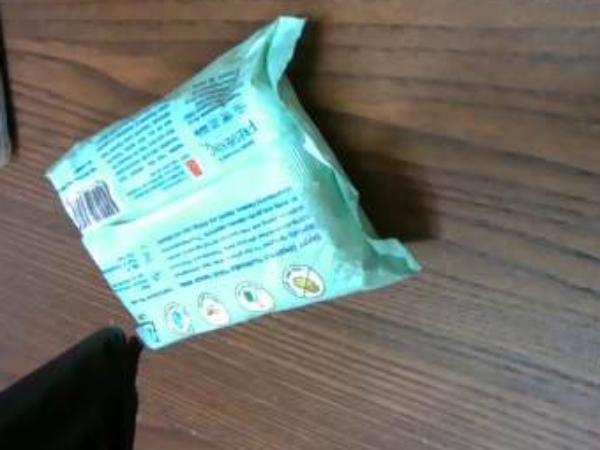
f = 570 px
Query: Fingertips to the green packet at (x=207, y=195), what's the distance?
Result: 8.9 centimetres
